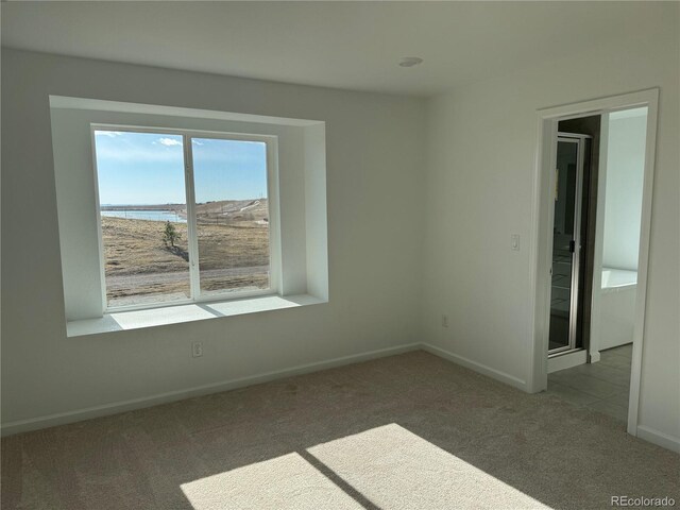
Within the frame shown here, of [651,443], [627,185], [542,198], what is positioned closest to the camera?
[651,443]

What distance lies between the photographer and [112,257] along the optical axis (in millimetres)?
3707

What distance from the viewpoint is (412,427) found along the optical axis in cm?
305

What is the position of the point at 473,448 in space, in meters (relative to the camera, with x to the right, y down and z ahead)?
(0.80, 1.16, 2.77)

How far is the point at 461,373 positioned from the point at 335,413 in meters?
1.31

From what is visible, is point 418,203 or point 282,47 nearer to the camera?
point 282,47

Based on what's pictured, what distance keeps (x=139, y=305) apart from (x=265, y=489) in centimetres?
207

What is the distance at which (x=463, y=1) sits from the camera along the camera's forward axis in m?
2.20

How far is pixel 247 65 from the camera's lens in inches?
125

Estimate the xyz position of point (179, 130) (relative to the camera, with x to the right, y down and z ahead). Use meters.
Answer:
(-1.34, -1.04, 3.86)

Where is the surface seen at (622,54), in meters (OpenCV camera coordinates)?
(1.69, -1.20, 2.78)

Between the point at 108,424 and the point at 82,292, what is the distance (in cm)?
104

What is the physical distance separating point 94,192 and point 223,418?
6.42 feet

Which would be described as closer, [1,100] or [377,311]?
[1,100]

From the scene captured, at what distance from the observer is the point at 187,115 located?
12.0 ft

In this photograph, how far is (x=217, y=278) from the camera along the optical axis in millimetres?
4172

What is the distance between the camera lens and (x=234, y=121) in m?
4.04

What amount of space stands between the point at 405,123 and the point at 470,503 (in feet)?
10.4

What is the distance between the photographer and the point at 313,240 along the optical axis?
433cm

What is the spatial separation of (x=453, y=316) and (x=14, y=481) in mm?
3375

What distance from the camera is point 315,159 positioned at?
418 centimetres

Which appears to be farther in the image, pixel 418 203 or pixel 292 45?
pixel 418 203

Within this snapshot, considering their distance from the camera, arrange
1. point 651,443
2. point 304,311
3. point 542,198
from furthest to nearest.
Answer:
point 304,311
point 542,198
point 651,443
